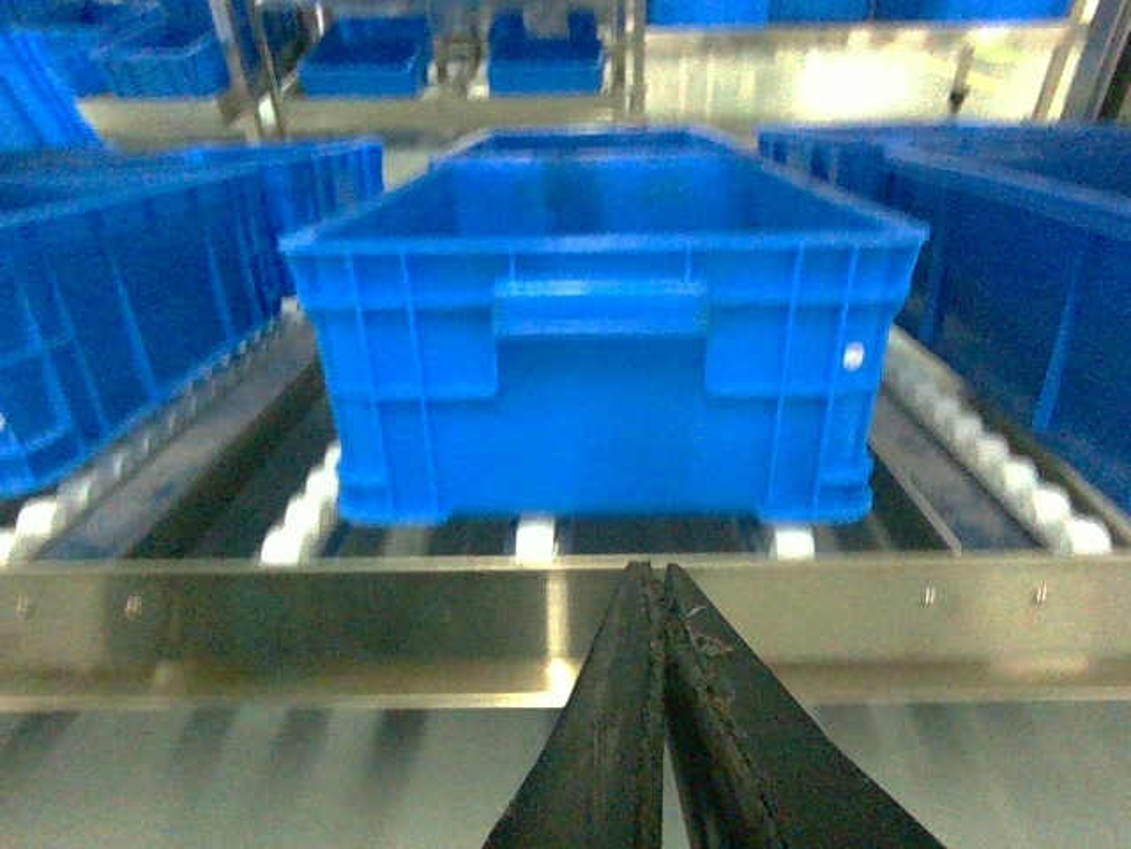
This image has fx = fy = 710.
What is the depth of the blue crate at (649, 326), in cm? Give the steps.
Real size ≈ 28.8 cm
Edges: (315, 328), (888, 325)
Size in the image = sqrt((888 - 315)^2 + (328 - 325)^2) = 573 px
Distance from the camera = focal length * real size / size in the image = 710 * 28.8 / 573 = 35.7 cm
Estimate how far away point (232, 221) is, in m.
0.698
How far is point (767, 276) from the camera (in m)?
0.336
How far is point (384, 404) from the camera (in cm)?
37.5
